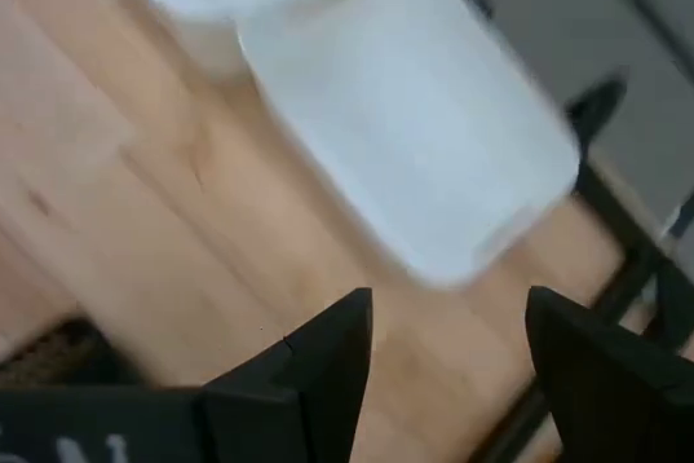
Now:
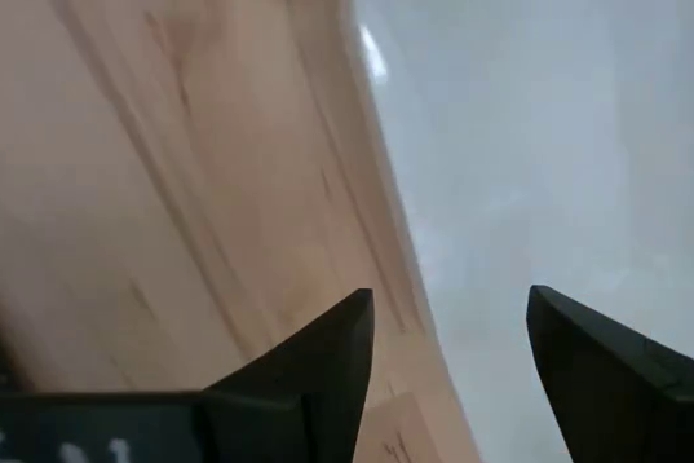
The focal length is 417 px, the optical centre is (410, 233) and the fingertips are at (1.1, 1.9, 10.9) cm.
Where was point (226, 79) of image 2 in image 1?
[222, 168]
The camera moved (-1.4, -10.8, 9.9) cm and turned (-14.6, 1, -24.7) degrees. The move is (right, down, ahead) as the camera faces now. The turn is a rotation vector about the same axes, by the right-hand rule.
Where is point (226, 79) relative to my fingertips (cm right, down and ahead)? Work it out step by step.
Match in image 1: (222, 168)
Lens distortion: small
Corrected for the turn = (222, 168) rotated by (14.6, -1, 24.7) degrees = (267, -31)
Disparity in y = -31 − 79 = -110 px
Pixels from centre = -31 − 233 = -264 px
Depth = (focal length × move down − pixels from centre × move ahead) ÷ disparity = (417 × (-10.8) − (-264) × 9.9) ÷ (-110) = (-4503.6 − (-2613.6)) ÷ (-110) = -1890 ÷ (-110) = 17.2 cm
Right of the camera = (x − centre x) × depth ÷ focal length = (226 − 410) × 17.2 ÷ 417 = -7.6 cm
Down from the camera = (y − centre y) × depth ÷ focal length = (79 − 233) × 17.2 ÷ 417 = -6.4 cm
Offset = (right, down, depth) − fingertips = (-7.6, -6.4, 17.2) − (1.1, 1.9, 10.9) = (-8.7, -8.3, 6.3) cm
Between the fingers? no
